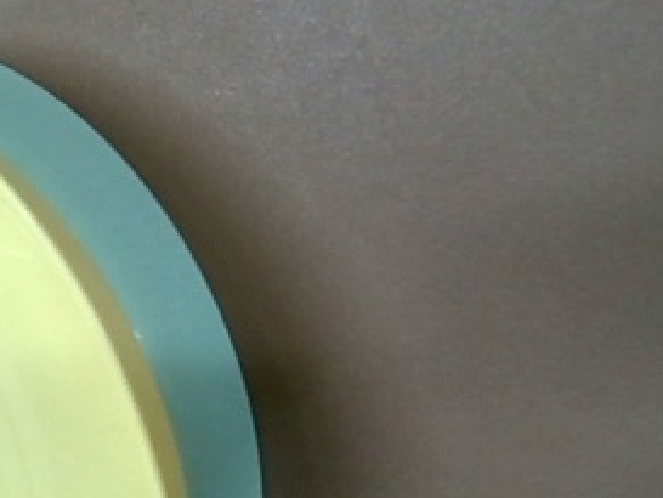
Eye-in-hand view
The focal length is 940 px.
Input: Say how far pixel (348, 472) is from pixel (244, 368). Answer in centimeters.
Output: It's about 2.8 cm.
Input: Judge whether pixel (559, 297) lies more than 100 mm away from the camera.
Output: yes
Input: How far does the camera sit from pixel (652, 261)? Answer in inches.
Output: Estimated at 6.0 in.
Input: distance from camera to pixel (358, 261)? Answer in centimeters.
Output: The camera is 17.0 cm from pixel (358, 261).
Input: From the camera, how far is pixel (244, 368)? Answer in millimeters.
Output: Its depth is about 181 mm.
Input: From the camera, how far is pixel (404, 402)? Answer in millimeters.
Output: Pixel (404, 402) sits about 171 mm away.
